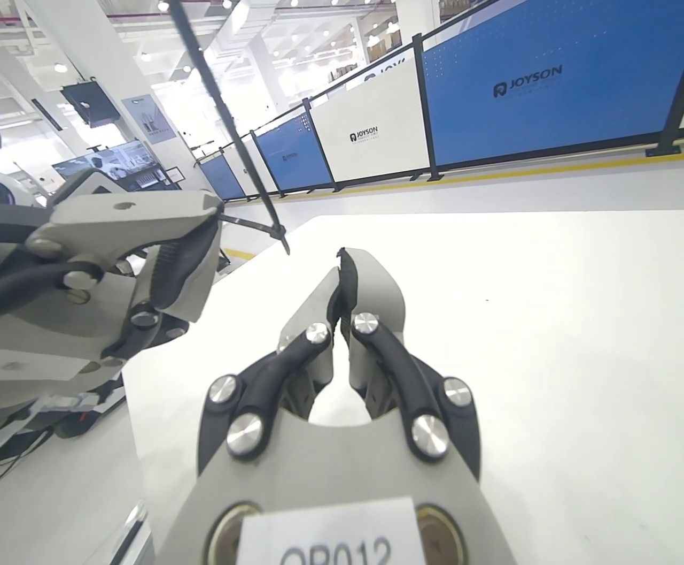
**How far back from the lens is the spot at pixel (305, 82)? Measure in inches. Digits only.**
197.4

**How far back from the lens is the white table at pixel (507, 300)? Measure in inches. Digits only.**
10.8

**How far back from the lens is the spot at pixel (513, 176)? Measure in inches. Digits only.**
71.7

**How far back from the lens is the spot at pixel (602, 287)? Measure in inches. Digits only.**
9.8

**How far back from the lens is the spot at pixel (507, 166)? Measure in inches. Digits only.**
78.0

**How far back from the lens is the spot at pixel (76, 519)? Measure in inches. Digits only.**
35.7

